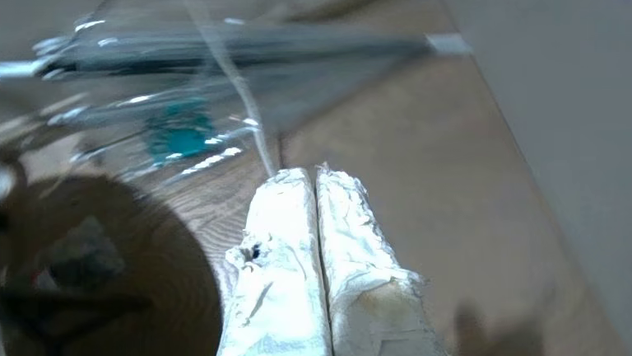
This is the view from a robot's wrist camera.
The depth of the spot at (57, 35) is 0.659 meters.
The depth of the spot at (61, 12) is 0.631 meters.
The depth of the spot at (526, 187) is 0.831 meters.
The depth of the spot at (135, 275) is 0.801 meters.
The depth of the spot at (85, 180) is 0.838 meters.
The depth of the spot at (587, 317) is 0.797 meters.
